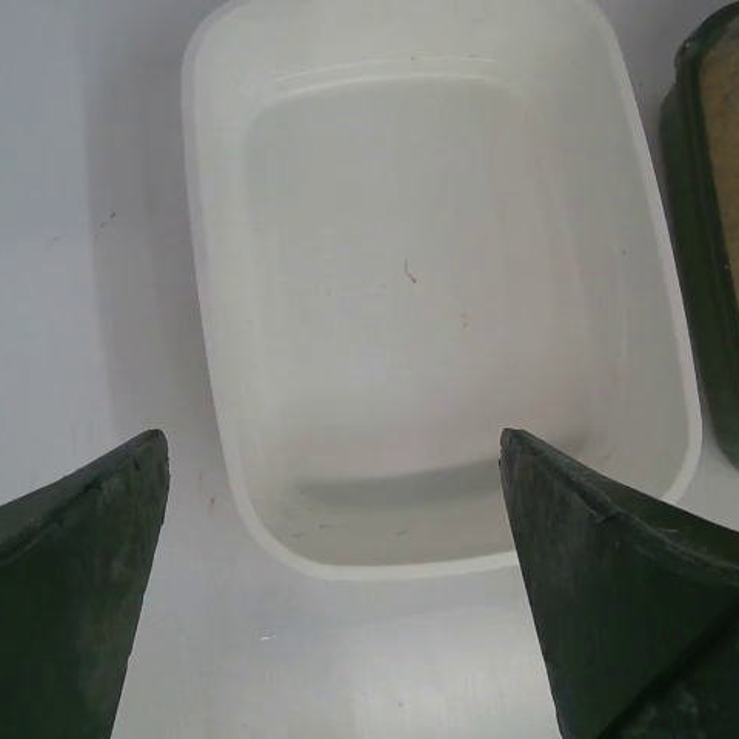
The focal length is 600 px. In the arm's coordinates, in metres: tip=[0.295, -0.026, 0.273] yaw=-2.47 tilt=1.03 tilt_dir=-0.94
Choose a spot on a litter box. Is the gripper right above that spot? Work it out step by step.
Litter box: at (434, 254)
Spot straight below the gripper: (316, 457)
Error right in the image ≈ 0.084 m
Error up in the image ≈ 0.141 m
Image right, in the arm's axes = (cos(yaw), sin(yaw)) = (cos(-2.47), sin(-2.47)) = (-0.783, -0.622)
Image up, in the arm's axes = (-sin(yaw), cos(yaw)) = (0.622, -0.783)
Move = error right × image right + error up × image up = 0.084 × (-0.783, -0.622) + 0.141 × (0.622, -0.783) = (0.022, -0.163) m
Target = tip + move = (0.295, -0.026) + (0.022, -0.163) = (0.317, -0.189) m
Length of the move = √(0.022² + (-0.163)²) = 0.164 m
Lined up (within 0.02 m)? 0.164 ≥ 0.02, so no
